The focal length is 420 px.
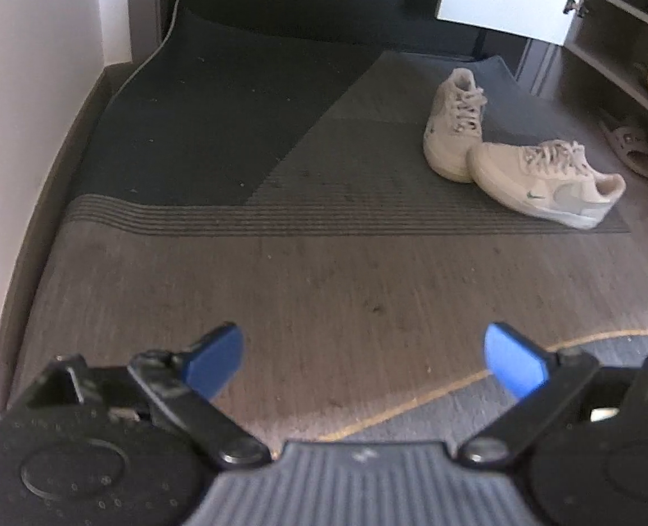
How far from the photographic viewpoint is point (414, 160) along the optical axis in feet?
2.271

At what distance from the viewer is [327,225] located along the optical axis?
572 mm

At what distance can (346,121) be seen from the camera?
0.753m

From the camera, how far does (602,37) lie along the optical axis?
822 mm

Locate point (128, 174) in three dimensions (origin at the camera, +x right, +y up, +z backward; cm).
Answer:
(-31.0, 13.1, -59.0)

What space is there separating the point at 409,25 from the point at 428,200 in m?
0.659

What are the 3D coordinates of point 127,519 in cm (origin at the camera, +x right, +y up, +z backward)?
(-2.9, -3.7, -4.6)

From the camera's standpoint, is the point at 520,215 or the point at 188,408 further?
the point at 520,215

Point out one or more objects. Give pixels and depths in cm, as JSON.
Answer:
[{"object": "mat", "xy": [314, 273], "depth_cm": 51.5}]

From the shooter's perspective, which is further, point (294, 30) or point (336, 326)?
point (294, 30)

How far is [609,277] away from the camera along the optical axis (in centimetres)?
54.8

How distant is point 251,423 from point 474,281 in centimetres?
33.5

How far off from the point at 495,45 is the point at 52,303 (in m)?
1.219

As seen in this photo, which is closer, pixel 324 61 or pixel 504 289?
pixel 504 289

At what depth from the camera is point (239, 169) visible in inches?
24.83

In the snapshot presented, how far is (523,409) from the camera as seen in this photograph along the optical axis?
0.229 ft

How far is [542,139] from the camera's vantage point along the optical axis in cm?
80.5

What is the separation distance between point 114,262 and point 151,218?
89 millimetres
